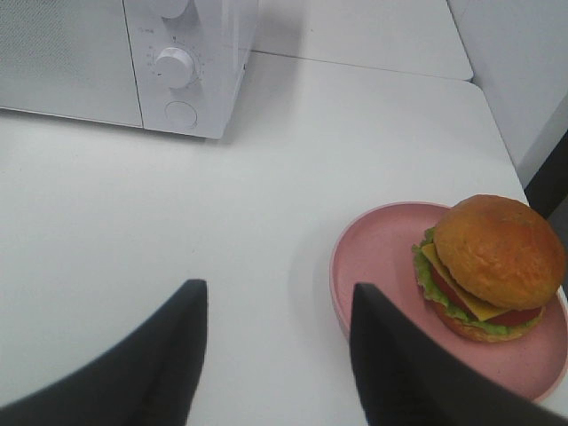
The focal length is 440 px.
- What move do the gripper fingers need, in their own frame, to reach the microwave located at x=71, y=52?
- It needs 20 cm to the left, 5 cm up and 37 cm forward.
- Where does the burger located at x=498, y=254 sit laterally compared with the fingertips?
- Estimate: 16 cm to the right.
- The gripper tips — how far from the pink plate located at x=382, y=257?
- 31 cm, roughly.
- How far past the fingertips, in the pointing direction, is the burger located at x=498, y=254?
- 19 cm along the approach axis.
